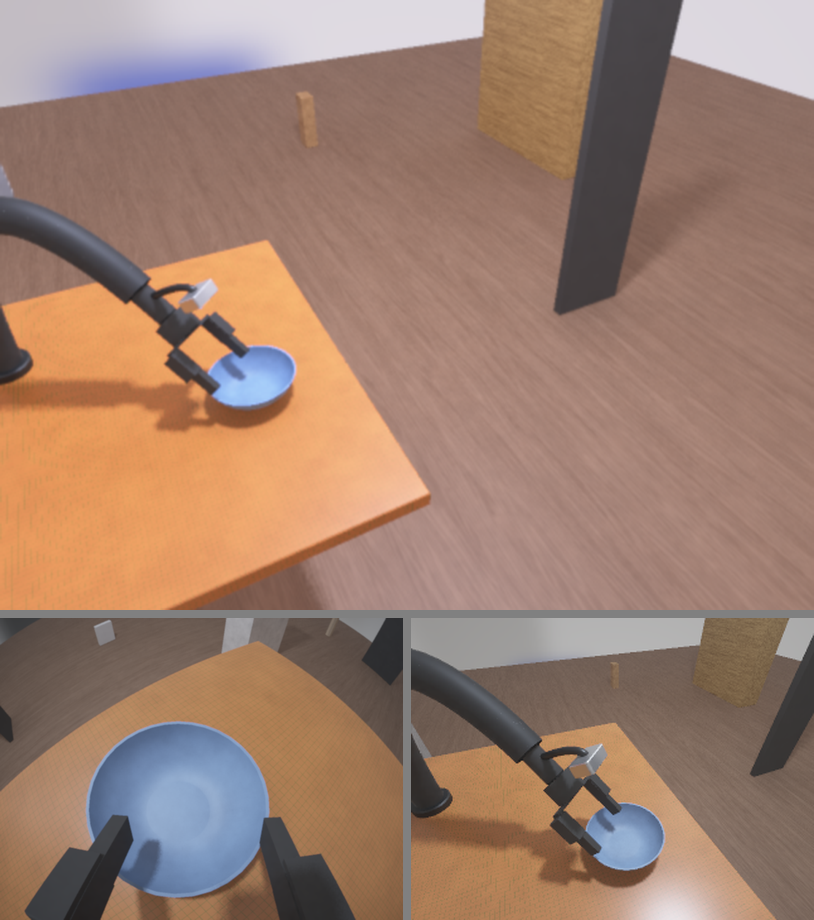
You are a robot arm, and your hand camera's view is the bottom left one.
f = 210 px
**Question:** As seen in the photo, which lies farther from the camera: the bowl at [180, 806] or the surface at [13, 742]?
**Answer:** the surface at [13, 742]

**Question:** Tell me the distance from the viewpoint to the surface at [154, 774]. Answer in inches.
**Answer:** 8.6in

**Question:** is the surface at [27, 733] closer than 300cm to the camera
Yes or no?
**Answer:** yes

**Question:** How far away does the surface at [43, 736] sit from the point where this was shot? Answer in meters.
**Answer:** 1.056m

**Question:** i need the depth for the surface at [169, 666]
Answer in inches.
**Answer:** 53.8in

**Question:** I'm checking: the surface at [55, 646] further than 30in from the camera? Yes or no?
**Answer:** yes

